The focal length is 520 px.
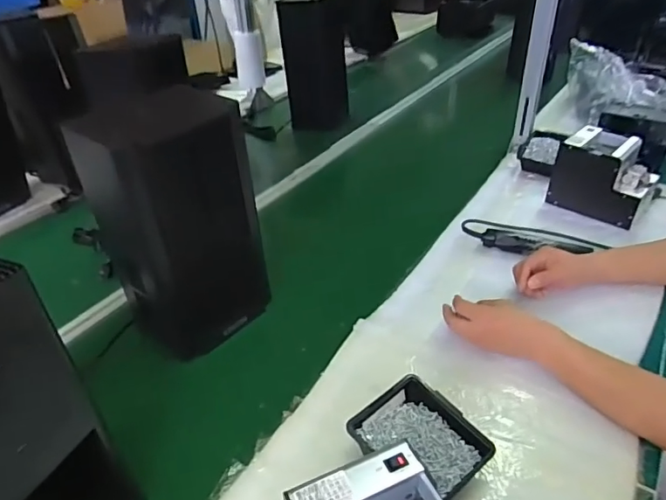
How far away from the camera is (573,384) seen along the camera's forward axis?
690mm

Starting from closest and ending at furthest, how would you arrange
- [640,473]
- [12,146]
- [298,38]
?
[640,473] → [12,146] → [298,38]

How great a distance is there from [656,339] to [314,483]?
0.641m

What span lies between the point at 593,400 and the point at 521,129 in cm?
89.6

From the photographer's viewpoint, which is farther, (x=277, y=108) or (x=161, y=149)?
(x=277, y=108)

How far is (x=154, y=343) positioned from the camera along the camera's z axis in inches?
33.15

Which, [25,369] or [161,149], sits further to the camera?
[161,149]

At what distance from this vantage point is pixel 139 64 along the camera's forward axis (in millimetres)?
1104

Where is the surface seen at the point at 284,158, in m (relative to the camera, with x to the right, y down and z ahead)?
(-0.153, -0.291, 1.696)

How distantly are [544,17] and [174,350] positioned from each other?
1151mm

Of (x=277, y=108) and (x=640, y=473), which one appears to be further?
(x=277, y=108)

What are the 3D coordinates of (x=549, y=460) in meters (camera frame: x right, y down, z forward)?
(0.269, 0.260, 0.614)

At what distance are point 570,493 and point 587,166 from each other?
28.26 inches

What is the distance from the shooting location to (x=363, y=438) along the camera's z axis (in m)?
0.586

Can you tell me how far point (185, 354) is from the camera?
81.3cm

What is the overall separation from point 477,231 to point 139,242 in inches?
24.26

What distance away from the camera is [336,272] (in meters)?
1.109

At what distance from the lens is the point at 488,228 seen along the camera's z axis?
0.992 m

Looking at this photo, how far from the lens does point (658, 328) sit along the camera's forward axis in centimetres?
81.9

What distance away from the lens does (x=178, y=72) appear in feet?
3.900

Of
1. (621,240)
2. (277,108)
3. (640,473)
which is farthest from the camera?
(277,108)

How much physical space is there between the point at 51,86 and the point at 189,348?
2.655 ft

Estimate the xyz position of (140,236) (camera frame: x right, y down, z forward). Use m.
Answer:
(-0.253, -0.017, 0.694)
